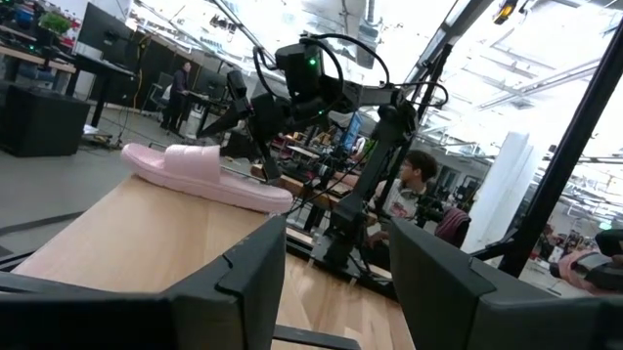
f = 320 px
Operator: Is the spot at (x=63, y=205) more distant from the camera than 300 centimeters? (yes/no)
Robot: No
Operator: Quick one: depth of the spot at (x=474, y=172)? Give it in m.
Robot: About 4.496 meters
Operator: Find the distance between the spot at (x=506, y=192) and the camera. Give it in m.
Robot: About 3.798 meters
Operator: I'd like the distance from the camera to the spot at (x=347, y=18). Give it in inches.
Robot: About 177.6 inches
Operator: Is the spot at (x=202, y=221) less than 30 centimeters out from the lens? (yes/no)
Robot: No
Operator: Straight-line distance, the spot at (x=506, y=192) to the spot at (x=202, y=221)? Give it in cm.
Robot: About 423.4 centimeters
